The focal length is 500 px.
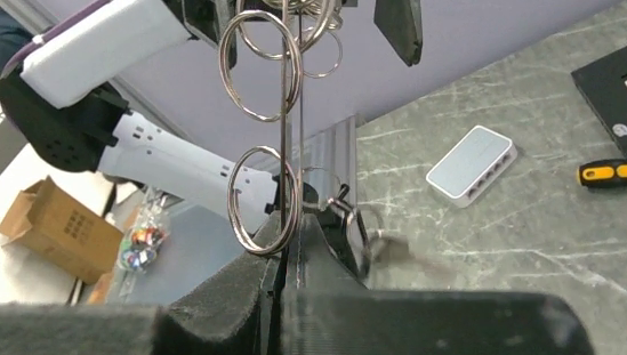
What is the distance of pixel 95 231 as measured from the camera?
2866 millimetres

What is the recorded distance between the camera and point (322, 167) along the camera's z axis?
836 mm

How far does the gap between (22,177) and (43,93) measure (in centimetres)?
275.8

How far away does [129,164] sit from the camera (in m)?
0.54

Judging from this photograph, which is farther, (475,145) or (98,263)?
(98,263)

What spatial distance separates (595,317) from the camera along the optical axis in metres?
0.45

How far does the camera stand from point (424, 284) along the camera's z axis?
58.8 cm

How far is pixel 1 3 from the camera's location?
0.69 m

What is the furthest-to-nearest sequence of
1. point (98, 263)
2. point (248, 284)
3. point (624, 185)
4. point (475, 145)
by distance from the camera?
point (98, 263)
point (475, 145)
point (624, 185)
point (248, 284)

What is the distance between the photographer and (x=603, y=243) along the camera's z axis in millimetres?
490

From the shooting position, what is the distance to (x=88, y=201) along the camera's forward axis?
3.18 metres

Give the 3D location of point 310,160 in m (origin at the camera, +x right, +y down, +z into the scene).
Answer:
(-0.006, -0.031, 0.876)

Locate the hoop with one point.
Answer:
(291, 89)

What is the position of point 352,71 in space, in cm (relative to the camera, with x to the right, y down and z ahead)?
(6.4, -17.6, 81.3)

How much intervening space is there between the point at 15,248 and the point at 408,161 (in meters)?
2.61

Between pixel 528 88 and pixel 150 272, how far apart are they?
2.426 feet

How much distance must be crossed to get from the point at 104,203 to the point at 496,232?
10.330 feet

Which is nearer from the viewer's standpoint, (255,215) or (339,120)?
(255,215)
